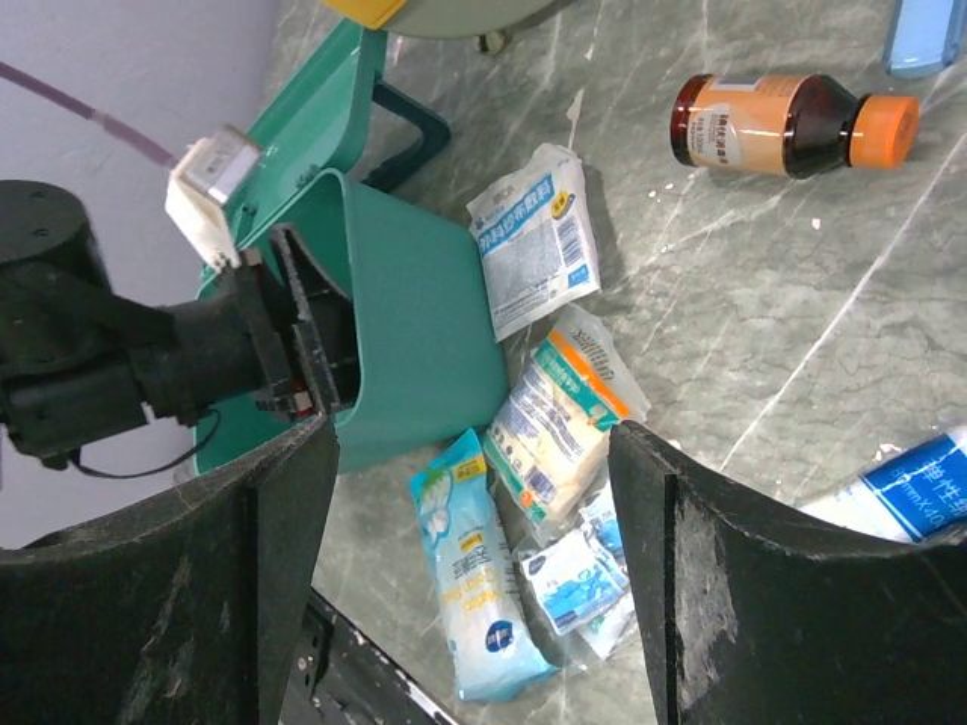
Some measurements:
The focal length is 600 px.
Would a gripper nudging the white bottle seen at 911,497 straight to the image's vertical midline push it left or right?
A. right B. left
B
Hit the orange cap seen at 884,129 from its left side, as seen in the image: would it move toward the picture's middle?
A. yes B. no
B
If this photo were flipped horizontally, which side would the brown bottle seen at 801,127 be on, right or left?
A. right B. left
B
In a horizontally flipped, selfie-style version of this photo, is the white bottle seen at 911,497 on the right or left?
A. left B. right
A
Which way, right or left, should you tell someone standing in front of the camera and facing it to turn so the orange cap seen at 884,129 is straight ahead?
A. left B. right
A
